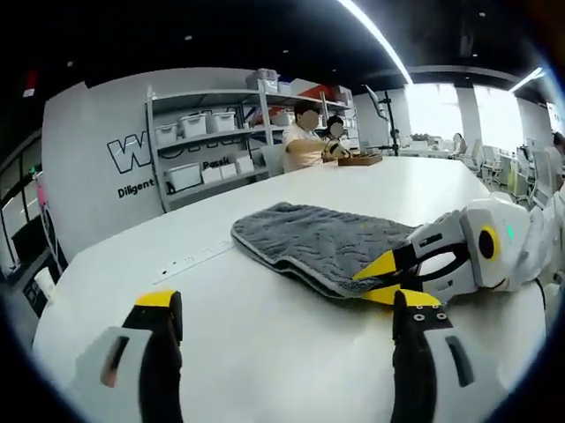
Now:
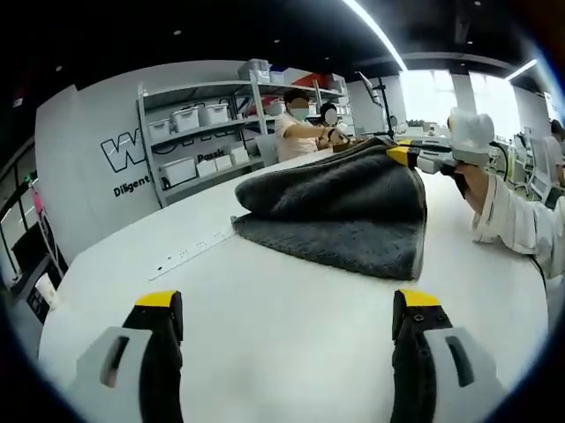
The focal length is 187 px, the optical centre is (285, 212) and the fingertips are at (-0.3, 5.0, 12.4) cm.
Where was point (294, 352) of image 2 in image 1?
[294, 358]
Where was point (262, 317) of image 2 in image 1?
[264, 325]
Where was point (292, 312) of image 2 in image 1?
[292, 321]
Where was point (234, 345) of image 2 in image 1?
[235, 350]
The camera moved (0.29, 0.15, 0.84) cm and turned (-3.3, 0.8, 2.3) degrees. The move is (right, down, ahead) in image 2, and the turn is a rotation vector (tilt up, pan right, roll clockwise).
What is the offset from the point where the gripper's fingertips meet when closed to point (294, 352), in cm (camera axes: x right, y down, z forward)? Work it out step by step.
In image 1: (294, 358)
Lens distortion: too large to triangulate
Depth ~ 13.0 cm
Right of the camera ~ 0.8 cm
Down from the camera ~ 12.3 cm
From the fingertips = (right, down, depth) - fingertips = (0.8, 12.3, 13.0) - (-0.3, 5.0, 12.4) = (1.1, 7.3, 0.6) cm
Between the fingers? no
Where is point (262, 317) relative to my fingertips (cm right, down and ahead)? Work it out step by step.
In image 1: (264, 325)
Lens distortion: too large to triangulate
Depth ~ 17.3 cm
Right of the camera ~ -2.4 cm
Down from the camera ~ 11.1 cm
From the fingertips = (right, down, depth) - fingertips = (-2.4, 11.1, 17.3) - (-0.3, 5.0, 12.4) = (-2.1, 6.1, 4.9) cm
Between the fingers? no
